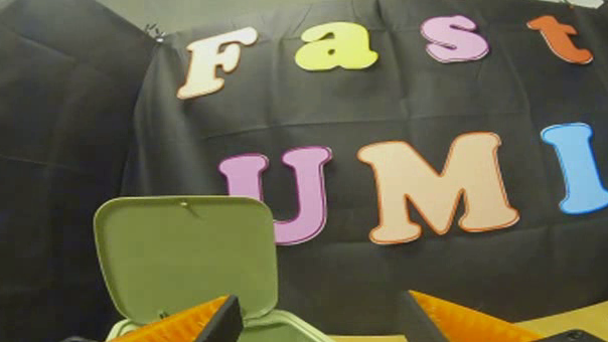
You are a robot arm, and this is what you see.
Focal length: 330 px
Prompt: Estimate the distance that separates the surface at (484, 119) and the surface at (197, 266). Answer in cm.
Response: My estimate is 73.0 centimetres.

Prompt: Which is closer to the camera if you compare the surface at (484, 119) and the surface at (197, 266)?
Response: The surface at (197, 266), I think.

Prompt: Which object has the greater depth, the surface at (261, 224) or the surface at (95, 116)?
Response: The surface at (95, 116) is deeper.

